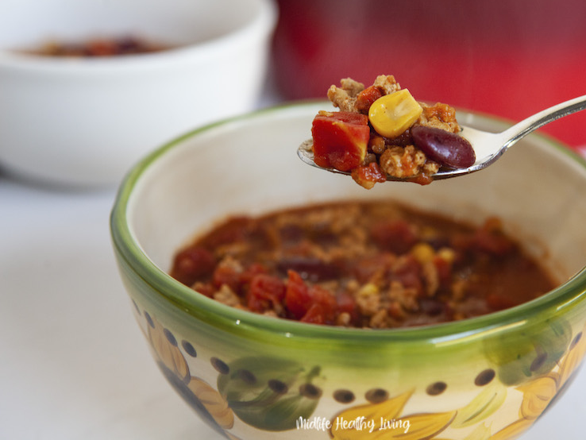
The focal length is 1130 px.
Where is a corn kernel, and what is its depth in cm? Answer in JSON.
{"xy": [394, 113], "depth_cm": 28.5}
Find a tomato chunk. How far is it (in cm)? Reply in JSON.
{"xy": [340, 139], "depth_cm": 28.2}
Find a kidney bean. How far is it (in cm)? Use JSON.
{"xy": [444, 146], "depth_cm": 28.0}
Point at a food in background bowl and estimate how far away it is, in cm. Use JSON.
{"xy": [98, 48], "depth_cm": 45.6}
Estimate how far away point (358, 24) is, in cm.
42.6
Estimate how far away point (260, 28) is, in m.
0.419
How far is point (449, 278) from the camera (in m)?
0.331
